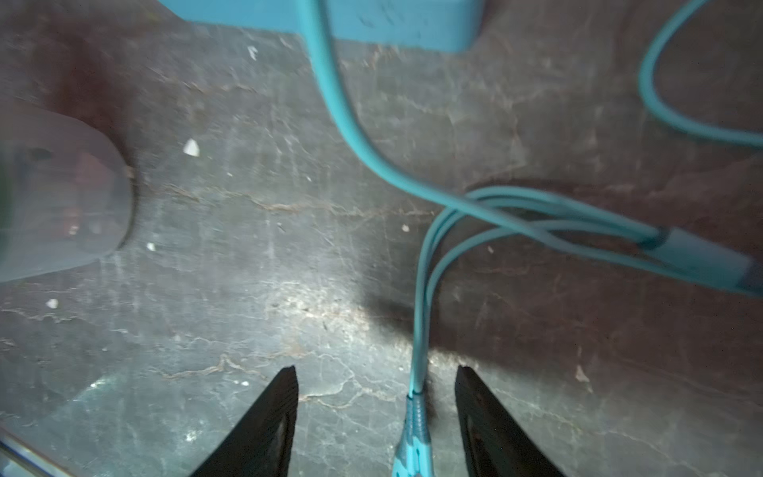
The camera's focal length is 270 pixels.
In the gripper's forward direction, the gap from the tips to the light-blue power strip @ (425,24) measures 61 mm.
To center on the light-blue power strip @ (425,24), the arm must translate right.
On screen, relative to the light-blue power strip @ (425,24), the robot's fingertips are lower.
